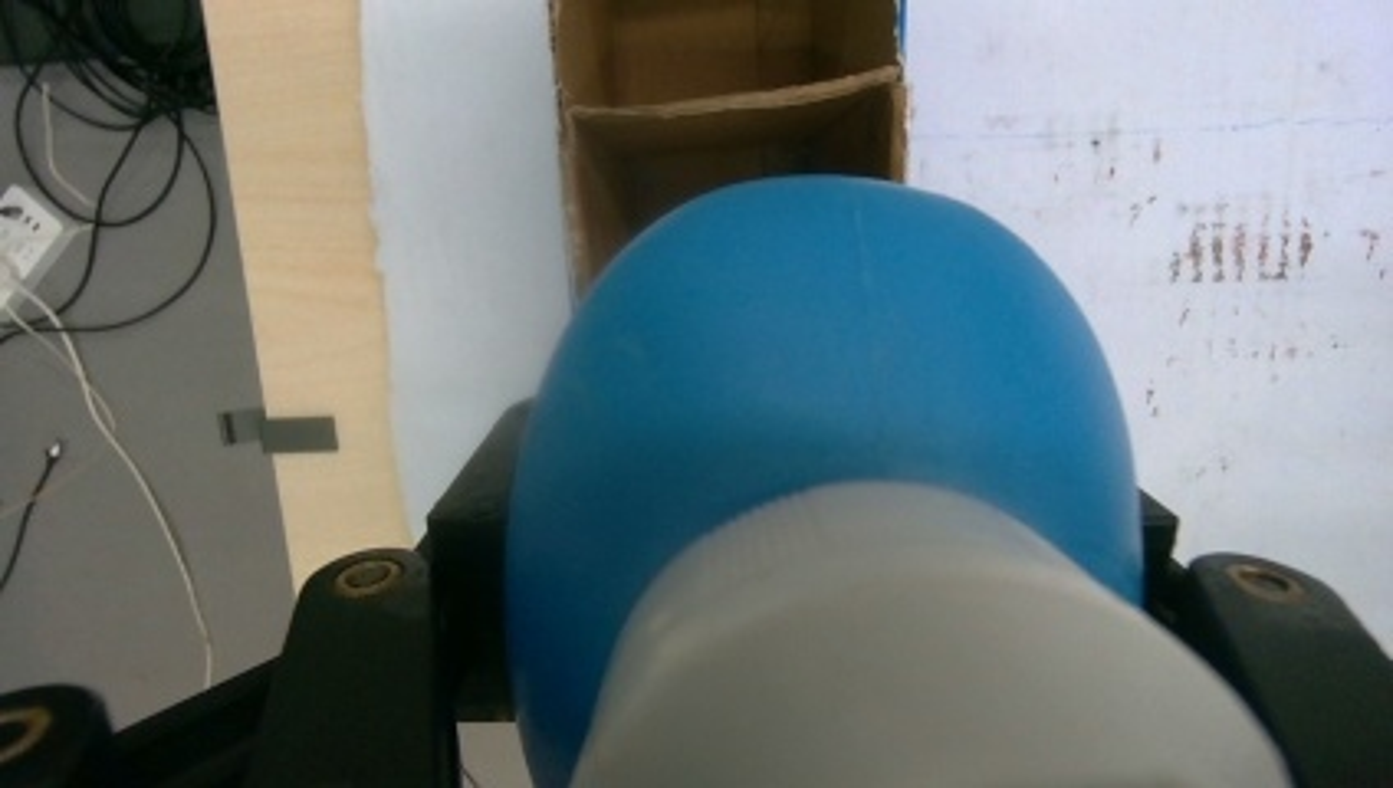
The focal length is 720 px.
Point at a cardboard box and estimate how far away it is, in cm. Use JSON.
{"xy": [707, 109], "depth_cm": 21.0}
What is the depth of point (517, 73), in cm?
36.2
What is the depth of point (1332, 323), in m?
0.375
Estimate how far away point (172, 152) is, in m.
0.991
